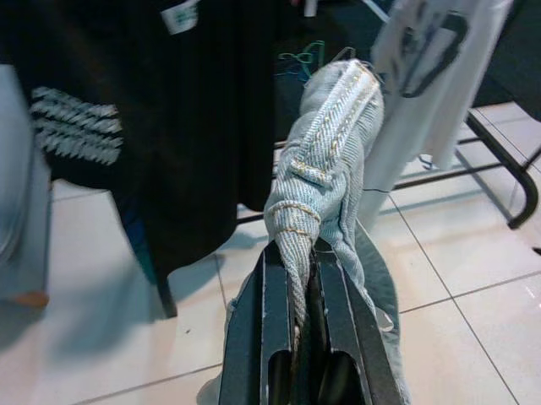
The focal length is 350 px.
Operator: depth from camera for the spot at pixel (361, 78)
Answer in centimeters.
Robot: About 11.5 centimeters
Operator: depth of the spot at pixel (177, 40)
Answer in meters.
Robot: About 0.386 meters
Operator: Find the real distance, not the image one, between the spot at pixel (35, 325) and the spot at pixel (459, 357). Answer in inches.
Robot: About 38.7 inches
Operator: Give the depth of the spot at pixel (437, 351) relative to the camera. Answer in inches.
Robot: About 31.0 inches
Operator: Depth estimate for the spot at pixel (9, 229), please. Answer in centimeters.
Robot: About 55.1 centimeters
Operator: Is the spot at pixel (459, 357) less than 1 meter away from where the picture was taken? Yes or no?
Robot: Yes
